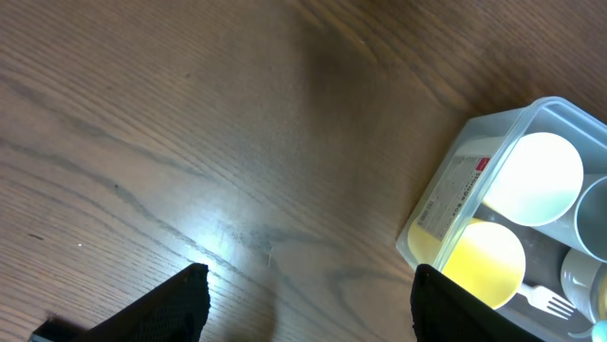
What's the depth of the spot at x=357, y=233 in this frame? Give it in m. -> Estimated at 0.325 m.
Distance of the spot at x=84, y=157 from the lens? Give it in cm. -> Maybe 29.0 cm.
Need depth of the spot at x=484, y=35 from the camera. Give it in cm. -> It's about 31.3 cm away.
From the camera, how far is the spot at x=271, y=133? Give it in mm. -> 305 mm, roughly.
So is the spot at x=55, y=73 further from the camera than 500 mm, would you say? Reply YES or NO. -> NO.
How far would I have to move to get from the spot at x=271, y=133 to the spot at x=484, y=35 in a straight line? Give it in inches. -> ~9.4 in
